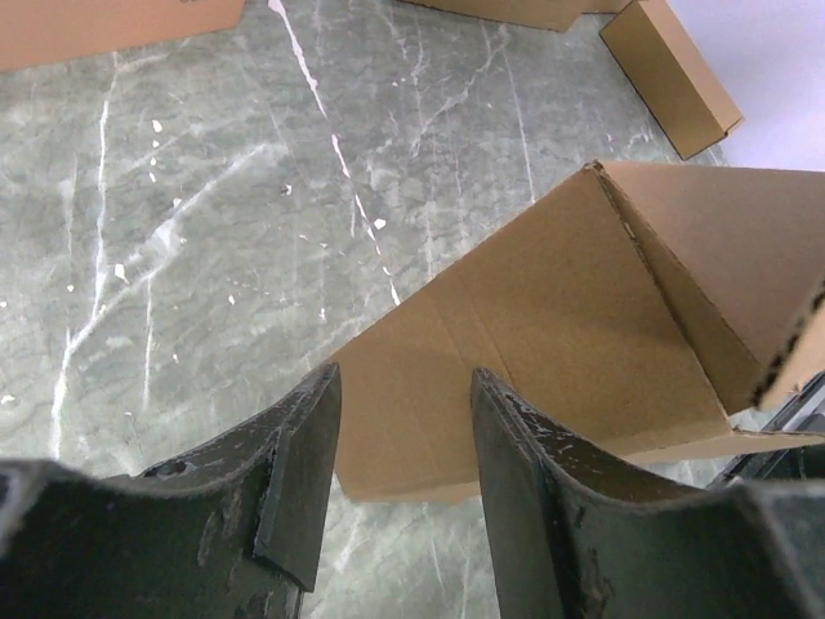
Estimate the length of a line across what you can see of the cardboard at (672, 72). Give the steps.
Real size: about 8.8 cm
Endpoints: (640, 94), (701, 54)
Size in pixels = sqrt((701 - 640)^2 + (94 - 54)^2) = 73 px
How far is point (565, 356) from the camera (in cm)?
13.4
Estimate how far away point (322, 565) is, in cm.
22.3
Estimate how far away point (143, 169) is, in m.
0.241
